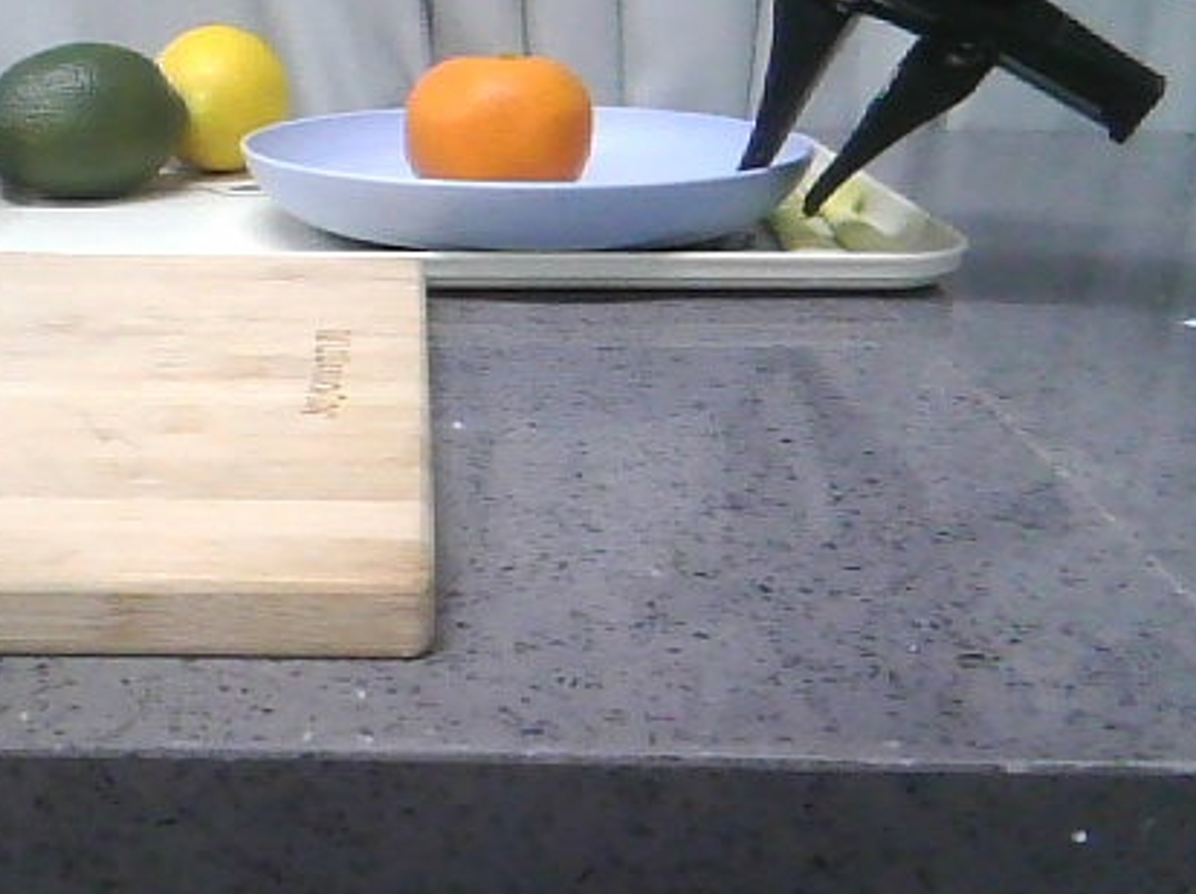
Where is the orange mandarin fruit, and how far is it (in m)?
(467, 117), 0.532 m
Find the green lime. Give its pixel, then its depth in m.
(70, 120), 0.586 m
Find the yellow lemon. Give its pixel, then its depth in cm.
(233, 85), 64.3 cm
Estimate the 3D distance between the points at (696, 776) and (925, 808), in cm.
4.1
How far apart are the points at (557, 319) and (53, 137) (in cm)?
23.5
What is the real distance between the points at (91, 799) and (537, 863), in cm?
7.9
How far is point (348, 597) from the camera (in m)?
0.27
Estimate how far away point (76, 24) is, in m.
0.81
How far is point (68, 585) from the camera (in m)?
0.27
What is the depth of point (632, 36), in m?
0.81
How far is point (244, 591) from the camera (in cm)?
26.7
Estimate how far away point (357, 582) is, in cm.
26.6
